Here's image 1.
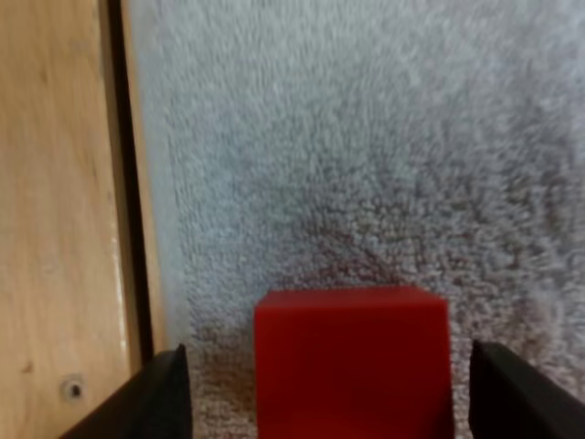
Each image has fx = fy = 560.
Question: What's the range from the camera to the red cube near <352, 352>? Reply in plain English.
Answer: The red cube near <352, 352> sits about 109 millimeters away.

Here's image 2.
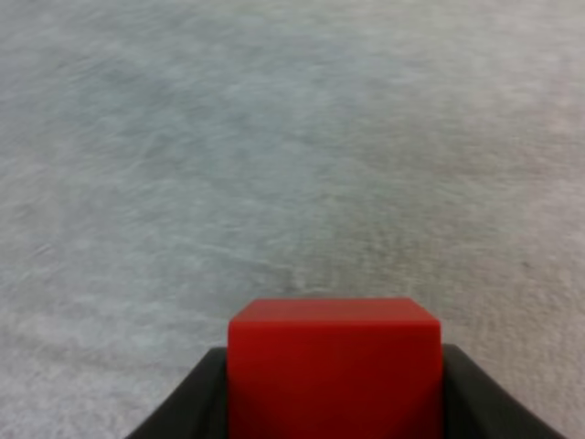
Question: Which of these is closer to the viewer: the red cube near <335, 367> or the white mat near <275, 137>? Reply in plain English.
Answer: The red cube, by the look of it.

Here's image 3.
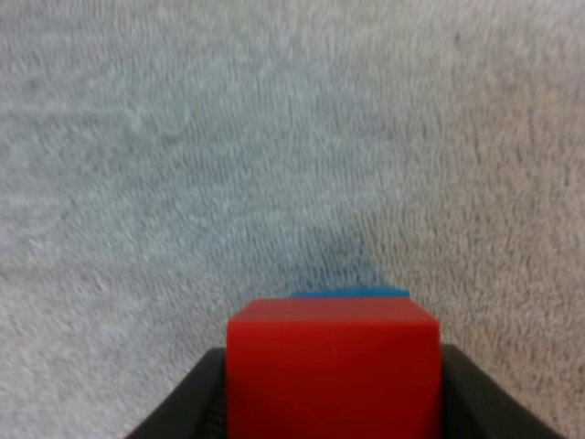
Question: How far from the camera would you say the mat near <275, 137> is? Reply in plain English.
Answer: About 223 millimeters from the camera.

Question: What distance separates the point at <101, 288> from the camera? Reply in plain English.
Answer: It's 217 millimeters away.

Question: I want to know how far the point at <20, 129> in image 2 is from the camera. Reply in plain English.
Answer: The point at <20, 129> in image 2 sits about 300 millimeters away.

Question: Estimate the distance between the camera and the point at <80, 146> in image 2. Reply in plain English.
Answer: Estimated at 303 millimeters.

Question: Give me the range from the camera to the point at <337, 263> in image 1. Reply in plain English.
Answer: Roughly 149 millimeters.

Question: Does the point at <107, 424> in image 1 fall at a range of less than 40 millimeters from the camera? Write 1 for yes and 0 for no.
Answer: 0

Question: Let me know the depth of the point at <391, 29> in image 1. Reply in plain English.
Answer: That's 151 millimeters.

